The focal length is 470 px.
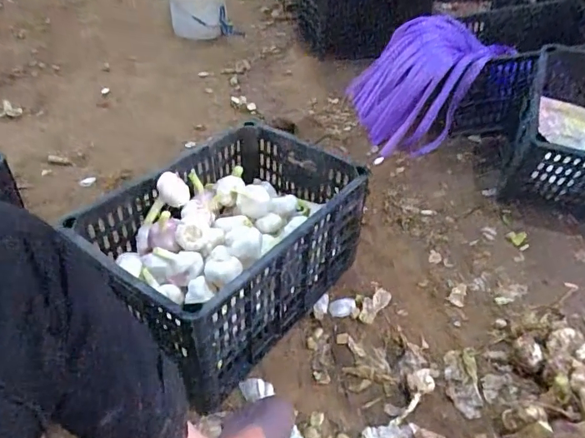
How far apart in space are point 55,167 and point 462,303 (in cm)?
102.7

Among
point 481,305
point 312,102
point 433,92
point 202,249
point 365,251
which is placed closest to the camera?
point 202,249

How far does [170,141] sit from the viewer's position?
1478mm

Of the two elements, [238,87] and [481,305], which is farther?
[238,87]

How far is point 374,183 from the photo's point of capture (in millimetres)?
1196

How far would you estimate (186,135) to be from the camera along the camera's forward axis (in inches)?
56.77

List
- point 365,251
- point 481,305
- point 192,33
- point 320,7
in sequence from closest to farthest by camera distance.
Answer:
point 481,305
point 365,251
point 320,7
point 192,33

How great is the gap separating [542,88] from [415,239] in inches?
20.23

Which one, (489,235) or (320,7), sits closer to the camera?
(489,235)

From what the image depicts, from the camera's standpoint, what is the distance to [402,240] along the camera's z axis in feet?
3.43

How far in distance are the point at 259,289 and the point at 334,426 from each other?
238 mm

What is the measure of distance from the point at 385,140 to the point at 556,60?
446mm

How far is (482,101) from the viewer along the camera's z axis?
120.1 cm

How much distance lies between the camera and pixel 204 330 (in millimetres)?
582

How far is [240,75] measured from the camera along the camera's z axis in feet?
5.31

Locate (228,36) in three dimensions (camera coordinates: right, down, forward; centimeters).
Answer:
(-27.3, -78.2, 199.9)

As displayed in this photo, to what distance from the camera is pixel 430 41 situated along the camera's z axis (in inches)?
51.18

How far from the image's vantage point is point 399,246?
3.359 feet

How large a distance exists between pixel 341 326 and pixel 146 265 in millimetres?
358

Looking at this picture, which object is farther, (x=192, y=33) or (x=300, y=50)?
(x=192, y=33)

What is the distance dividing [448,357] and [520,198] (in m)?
0.46

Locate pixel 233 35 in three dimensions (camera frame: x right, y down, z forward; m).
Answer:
(-0.255, -0.799, 2.031)

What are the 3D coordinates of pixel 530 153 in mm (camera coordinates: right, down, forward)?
(527, -145, 1036)
